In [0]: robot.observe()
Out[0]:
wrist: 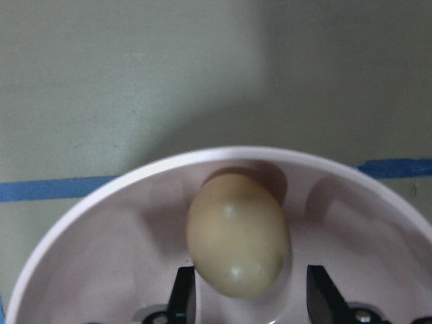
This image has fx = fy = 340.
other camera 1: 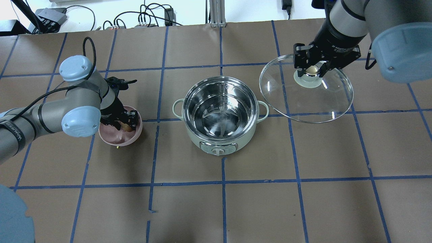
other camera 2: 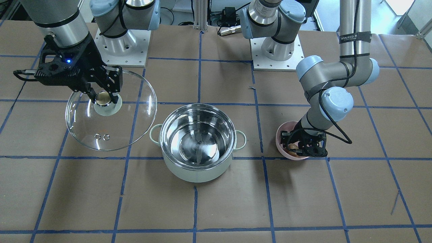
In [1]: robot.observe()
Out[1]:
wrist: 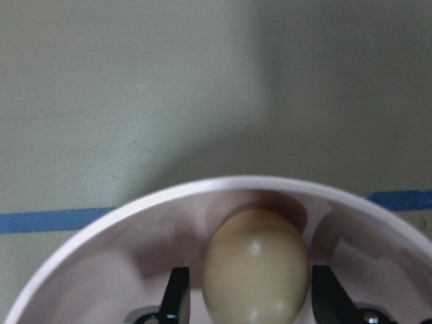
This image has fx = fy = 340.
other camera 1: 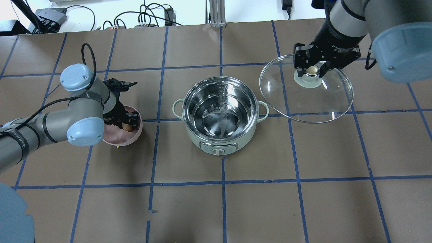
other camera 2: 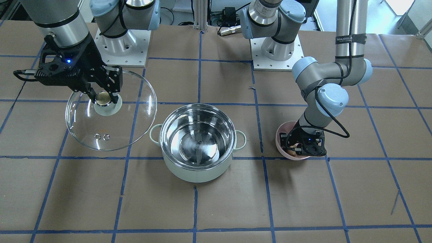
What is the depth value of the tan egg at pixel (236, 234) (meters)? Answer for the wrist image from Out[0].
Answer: Roughly 0.140 meters from the viewpoint.
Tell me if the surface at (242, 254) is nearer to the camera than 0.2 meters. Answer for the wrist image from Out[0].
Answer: yes
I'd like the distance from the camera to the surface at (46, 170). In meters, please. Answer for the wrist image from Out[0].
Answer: About 0.169 meters from the camera.
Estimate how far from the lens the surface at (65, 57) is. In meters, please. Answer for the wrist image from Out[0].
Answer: It's about 0.157 meters away.
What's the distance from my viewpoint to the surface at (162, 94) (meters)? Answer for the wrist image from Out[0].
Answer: Close to 0.161 meters.
